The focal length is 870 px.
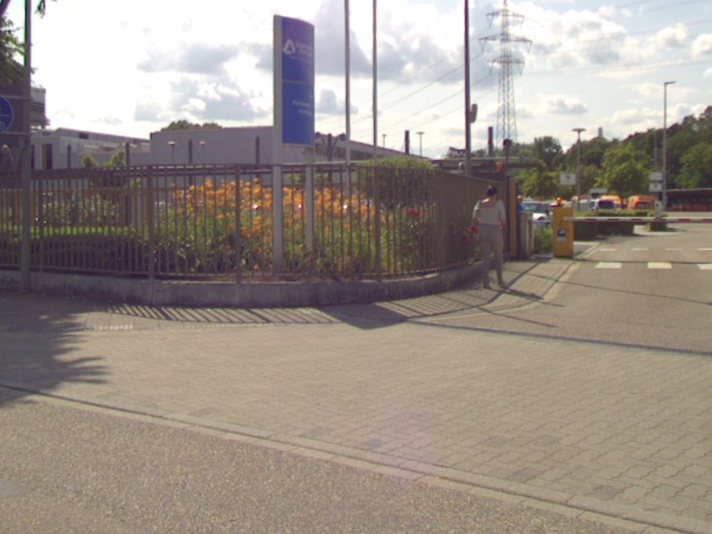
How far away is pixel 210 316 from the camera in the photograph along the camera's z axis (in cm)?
1164

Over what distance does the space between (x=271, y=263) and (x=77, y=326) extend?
396 cm

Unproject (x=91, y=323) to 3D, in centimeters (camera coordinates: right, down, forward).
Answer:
(-339, 71, 1090)

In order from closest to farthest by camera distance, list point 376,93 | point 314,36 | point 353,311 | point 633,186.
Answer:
point 353,311 → point 314,36 → point 376,93 → point 633,186

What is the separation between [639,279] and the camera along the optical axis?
1710cm

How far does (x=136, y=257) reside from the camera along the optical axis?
12.6m

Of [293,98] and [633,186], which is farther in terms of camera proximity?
[633,186]

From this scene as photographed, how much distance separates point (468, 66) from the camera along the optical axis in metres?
18.8

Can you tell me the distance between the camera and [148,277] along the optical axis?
1238cm

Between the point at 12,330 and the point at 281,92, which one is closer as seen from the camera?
the point at 12,330

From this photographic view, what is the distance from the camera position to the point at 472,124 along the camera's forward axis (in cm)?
1894

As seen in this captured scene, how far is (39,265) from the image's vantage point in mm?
13911

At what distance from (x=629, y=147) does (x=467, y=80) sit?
6645 centimetres

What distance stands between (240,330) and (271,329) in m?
0.40

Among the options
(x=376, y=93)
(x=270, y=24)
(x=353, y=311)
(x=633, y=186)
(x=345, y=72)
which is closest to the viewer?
(x=353, y=311)

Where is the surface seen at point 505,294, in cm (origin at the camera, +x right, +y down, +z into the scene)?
(232, 41, 1418)

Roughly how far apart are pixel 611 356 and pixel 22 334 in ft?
21.9

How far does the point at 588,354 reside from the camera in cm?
893

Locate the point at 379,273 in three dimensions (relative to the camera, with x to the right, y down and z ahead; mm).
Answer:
(342, 98, 14127)

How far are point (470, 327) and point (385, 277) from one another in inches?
137

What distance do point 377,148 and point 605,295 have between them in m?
5.89

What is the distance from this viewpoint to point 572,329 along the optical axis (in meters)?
10.5

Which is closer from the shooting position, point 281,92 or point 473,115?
point 281,92
